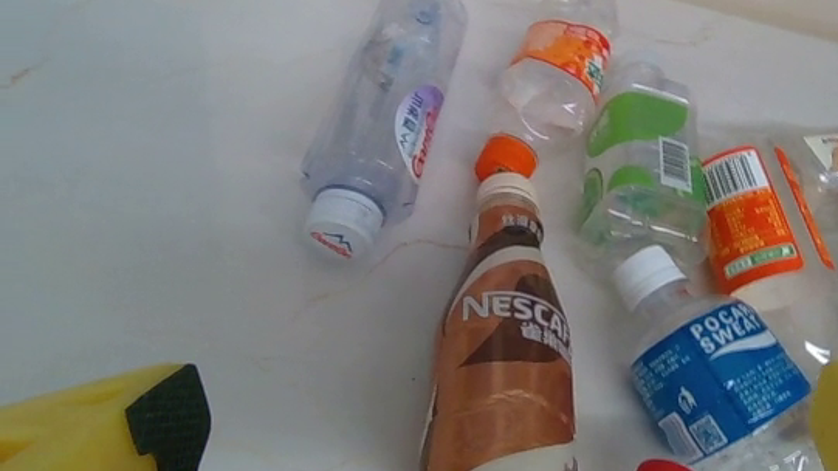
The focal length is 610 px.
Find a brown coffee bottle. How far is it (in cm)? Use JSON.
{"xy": [499, 392], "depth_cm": 20.9}
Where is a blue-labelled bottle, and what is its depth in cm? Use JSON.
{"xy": [716, 372], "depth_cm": 24.3}
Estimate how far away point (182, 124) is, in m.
0.311
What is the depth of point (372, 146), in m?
0.271
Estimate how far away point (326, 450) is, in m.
0.237
